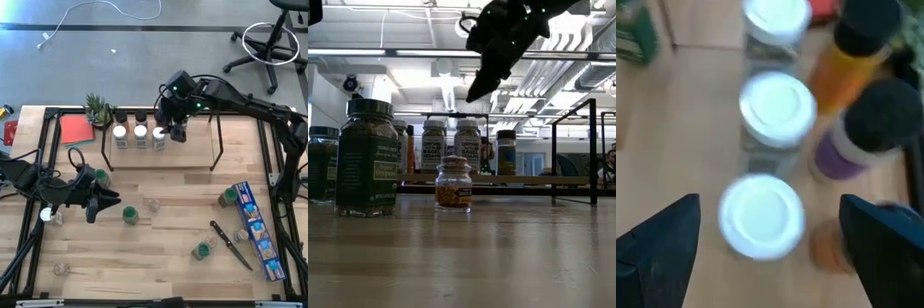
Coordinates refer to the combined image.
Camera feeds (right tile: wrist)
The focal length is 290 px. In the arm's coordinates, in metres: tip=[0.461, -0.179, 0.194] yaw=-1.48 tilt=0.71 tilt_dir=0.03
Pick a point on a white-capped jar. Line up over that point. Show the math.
White-capped jar: at (763, 214)
Where the gripper would land: (763, 216)
Offset right in the picture ≈ 0.000 m
Offset up in the picture ≈ 0.001 m
Picture right, in the arm's axes = (cos(yaw), sin(yaw)) = (cos(-1.48), sin(-1.48)) = (0.091, -0.996)
Picture up, in the arm's axes = (-sin(yaw), cos(yaw)) = (0.996, 0.091)
Move = offset right · picture right + offset up · picture up = 0.000 · (0.091, -0.996) + 0.001 · (0.996, 0.091) = (0.001, 0.000) m
Goal = tip + move = (0.461, -0.179) + (0.001, 0.000) = (0.462, -0.179) m
Distance to move = √(0.001² + 0.000²) = 0.001 m
Lined up before the move (within 0.02 m)? 0.001 < 0.02, so yes
